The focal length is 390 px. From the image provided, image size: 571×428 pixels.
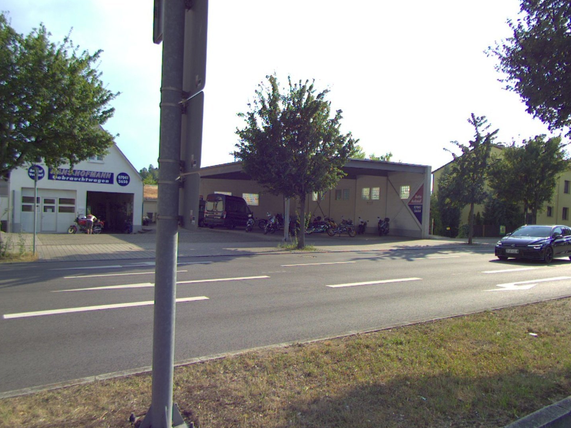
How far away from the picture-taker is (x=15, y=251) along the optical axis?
476 inches

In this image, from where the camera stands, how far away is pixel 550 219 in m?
42.9

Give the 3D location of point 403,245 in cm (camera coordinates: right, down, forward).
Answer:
(621, 163, 2122)

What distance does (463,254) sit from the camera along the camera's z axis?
17564 millimetres

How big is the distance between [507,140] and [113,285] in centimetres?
3102

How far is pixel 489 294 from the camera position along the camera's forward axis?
8.08 meters

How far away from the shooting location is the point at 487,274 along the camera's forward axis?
11.1m

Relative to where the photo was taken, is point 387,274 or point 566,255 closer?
point 387,274

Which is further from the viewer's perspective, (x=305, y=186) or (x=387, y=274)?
(x=305, y=186)

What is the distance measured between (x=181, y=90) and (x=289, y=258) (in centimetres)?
1175

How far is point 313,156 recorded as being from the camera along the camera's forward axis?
717 inches

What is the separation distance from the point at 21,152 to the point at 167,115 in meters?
12.0

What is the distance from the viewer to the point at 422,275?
1056 centimetres

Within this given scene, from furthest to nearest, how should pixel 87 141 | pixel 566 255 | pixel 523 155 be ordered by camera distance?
pixel 523 155, pixel 566 255, pixel 87 141

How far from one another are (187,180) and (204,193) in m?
39.2

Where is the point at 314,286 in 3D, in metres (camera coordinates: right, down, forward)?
(0.61, 1.50, 8.44)

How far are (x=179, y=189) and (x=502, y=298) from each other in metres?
7.28

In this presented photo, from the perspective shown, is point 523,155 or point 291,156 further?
point 523,155

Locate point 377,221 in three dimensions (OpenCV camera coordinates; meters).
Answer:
(6.92, 0.53, 30.50)

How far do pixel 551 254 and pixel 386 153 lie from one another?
1063 inches

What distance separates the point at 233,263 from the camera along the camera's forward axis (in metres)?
12.2

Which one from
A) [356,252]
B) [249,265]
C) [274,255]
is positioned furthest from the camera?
[356,252]

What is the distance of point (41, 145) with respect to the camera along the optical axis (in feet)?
41.5
